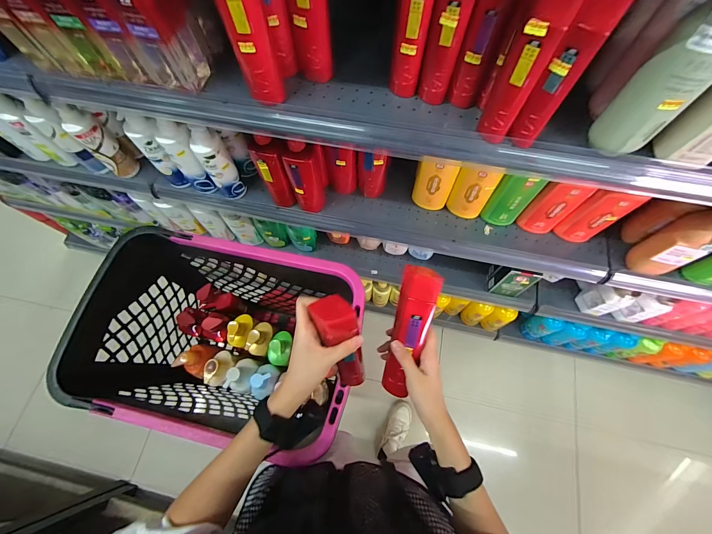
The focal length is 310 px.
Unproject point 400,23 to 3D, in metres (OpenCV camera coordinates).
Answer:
(0.059, -0.322, 0.413)

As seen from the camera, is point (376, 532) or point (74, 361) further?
point (74, 361)

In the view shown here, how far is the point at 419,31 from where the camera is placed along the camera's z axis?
0.42 meters

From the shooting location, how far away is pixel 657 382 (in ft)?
4.80

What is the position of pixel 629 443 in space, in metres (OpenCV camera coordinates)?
(1.396, 0.903, 1.588)

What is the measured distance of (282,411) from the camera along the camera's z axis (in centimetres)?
38.9

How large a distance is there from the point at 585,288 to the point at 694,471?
113.8cm

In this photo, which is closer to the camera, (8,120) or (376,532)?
(376,532)

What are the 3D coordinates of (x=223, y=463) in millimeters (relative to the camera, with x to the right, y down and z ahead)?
(-161, 239, 378)

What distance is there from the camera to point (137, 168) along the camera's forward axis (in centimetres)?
86.7

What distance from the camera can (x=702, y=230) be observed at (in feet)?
1.91

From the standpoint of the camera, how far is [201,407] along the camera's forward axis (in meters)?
0.68

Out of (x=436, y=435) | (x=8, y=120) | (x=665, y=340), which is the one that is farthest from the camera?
(x=665, y=340)

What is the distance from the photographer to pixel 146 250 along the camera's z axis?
2.419 ft

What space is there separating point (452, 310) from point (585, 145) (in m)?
0.88

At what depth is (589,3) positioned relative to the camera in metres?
0.31

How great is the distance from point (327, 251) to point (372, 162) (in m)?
0.49

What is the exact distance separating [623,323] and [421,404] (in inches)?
39.10

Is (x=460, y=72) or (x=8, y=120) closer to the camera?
(x=460, y=72)

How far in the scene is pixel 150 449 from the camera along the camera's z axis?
4.417 ft

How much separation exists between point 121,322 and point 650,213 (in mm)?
1221

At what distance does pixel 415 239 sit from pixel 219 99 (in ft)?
1.83

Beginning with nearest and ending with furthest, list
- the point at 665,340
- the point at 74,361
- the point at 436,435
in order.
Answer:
1. the point at 436,435
2. the point at 74,361
3. the point at 665,340
